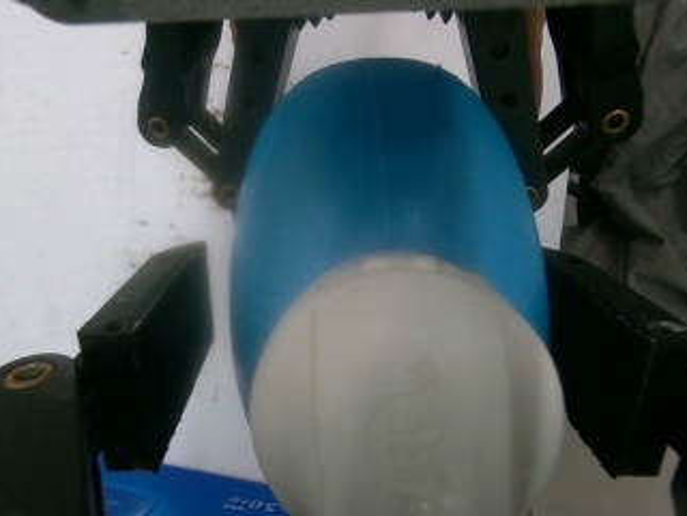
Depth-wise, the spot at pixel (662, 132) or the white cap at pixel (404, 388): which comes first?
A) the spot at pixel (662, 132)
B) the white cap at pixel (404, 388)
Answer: B
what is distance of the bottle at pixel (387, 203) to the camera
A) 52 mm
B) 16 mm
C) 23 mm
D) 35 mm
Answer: A
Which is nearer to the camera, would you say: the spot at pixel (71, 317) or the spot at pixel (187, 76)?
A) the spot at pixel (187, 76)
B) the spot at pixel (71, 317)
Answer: A
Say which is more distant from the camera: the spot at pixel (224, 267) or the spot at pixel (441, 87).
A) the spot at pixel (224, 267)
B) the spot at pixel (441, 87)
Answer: A
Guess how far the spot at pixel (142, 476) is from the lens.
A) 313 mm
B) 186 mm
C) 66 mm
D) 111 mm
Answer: A
